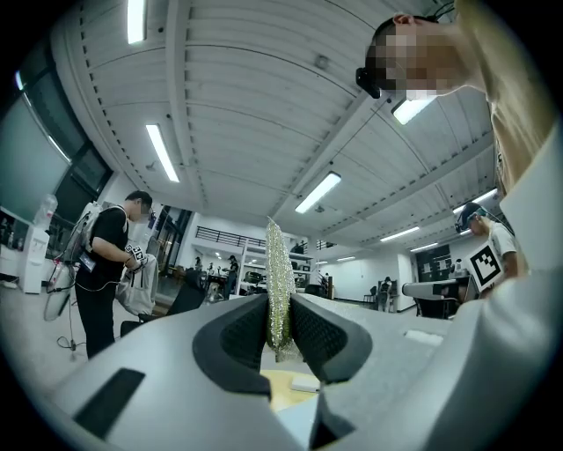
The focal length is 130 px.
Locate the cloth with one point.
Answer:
[277, 287]

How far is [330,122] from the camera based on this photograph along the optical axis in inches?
53.42

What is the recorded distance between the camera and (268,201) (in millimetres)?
3154

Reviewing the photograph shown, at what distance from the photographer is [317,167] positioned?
183.2cm

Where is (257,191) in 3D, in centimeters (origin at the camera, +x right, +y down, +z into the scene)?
(-51.9, -79.3, 284.2)

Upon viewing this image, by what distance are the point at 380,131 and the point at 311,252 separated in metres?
3.576

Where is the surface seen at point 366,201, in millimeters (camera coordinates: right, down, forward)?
(1943, -603, 2709)

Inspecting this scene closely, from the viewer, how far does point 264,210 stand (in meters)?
3.570

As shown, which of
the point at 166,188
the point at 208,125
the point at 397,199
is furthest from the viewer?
the point at 166,188

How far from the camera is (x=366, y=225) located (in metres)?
3.741

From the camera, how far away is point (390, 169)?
1803 millimetres

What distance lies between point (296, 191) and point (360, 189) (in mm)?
1310

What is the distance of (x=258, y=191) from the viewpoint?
9.319 feet

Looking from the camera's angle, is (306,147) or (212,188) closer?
(306,147)

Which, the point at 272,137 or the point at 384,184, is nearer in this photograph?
the point at 272,137

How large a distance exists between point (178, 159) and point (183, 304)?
249.4cm

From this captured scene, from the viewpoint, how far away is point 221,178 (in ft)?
8.217

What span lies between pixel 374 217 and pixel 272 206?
2.786 meters
